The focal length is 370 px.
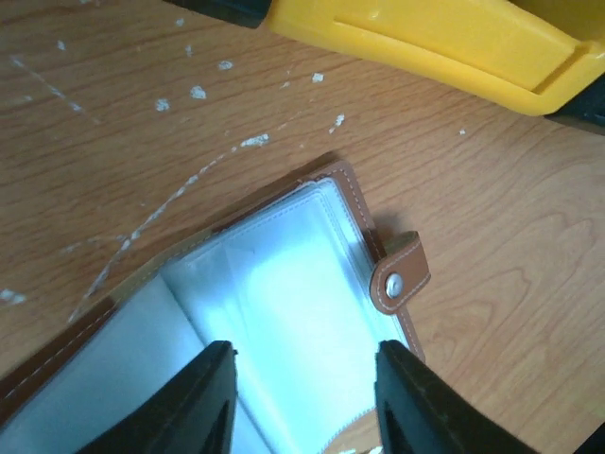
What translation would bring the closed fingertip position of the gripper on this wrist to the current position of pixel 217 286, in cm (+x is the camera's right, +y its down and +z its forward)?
(-2.8, -1.6, 2.7)

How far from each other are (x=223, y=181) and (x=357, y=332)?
78 millimetres

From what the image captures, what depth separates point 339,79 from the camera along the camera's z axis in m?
0.142

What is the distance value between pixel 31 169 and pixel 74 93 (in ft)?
0.085

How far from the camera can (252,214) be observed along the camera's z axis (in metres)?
0.131

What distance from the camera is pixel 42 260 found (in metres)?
0.112

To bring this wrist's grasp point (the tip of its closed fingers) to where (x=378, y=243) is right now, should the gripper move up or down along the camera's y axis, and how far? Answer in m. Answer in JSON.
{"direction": "up", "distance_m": 0.029}

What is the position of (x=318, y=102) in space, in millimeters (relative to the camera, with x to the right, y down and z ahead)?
(7, -47, 140)

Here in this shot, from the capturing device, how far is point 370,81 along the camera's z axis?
147 mm

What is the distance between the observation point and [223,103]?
0.127m

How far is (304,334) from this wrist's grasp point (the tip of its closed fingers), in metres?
0.045

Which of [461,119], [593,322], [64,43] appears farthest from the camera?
[593,322]

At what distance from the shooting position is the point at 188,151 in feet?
0.407

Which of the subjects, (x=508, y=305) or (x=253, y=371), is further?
(x=508, y=305)

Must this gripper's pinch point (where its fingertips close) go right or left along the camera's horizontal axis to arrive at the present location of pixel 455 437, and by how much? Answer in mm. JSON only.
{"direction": "right", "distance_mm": 21}

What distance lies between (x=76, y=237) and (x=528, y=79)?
0.535ft

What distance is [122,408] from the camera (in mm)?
116

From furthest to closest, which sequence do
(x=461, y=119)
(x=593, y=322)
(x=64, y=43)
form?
1. (x=593, y=322)
2. (x=461, y=119)
3. (x=64, y=43)

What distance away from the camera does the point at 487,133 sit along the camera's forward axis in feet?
0.576

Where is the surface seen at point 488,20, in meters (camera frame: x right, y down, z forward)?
(0.057, -0.063, 0.111)

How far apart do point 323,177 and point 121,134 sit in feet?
0.229

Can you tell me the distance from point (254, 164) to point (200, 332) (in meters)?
0.061

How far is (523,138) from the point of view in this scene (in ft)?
0.608

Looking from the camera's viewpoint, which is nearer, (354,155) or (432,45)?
(432,45)

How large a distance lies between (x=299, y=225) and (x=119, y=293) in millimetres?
65

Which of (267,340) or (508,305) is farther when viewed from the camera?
(508,305)

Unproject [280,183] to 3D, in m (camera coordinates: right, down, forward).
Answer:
(-0.007, -0.017, 0.138)
